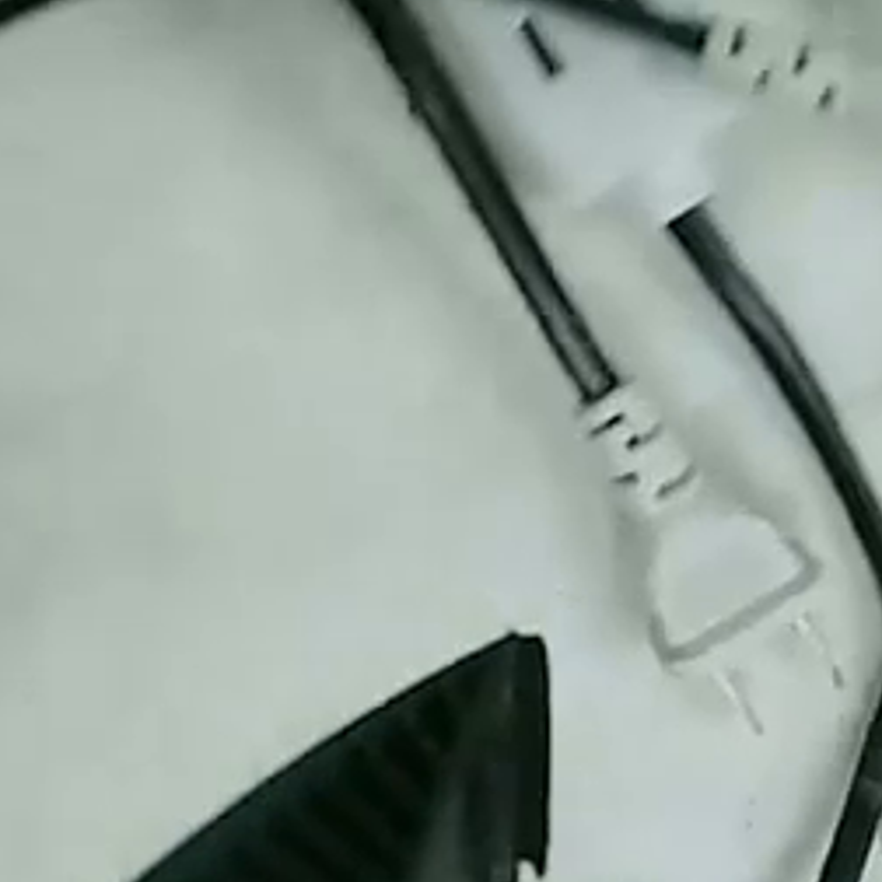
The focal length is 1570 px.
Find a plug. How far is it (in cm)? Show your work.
Pixel: (729, 586)
Opposite edges: (641, 574), (785, 529)
Apparent span = √((785 - 641)² + (574 - 529)²) = 151 px
Real span ≈ 2.0 cm
Depth = focal length × real span / apparent span = 1570 × 2.0 / 151 = 20.8 cm
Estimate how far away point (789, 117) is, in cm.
20.1
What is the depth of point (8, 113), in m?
0.188
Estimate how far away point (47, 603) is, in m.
0.201
